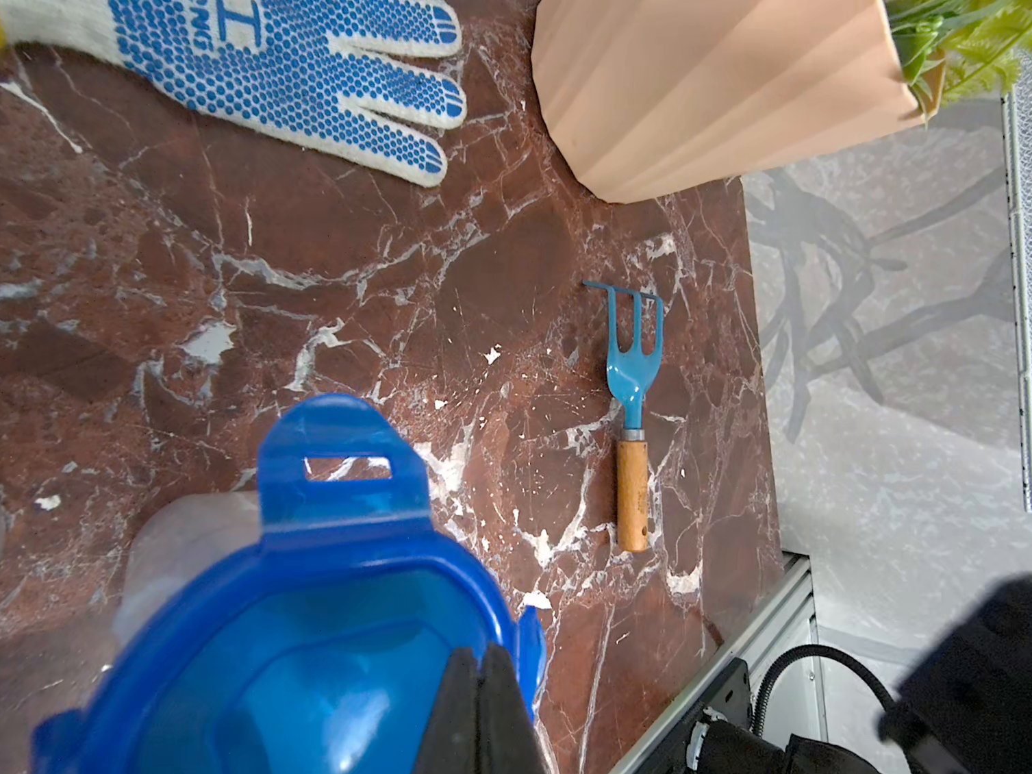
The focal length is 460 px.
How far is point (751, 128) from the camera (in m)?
0.249
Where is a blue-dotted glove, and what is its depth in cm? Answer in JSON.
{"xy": [282, 66], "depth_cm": 21.7}
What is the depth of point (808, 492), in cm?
59.9
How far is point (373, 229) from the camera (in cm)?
24.7
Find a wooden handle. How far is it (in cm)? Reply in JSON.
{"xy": [633, 457], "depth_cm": 35.0}
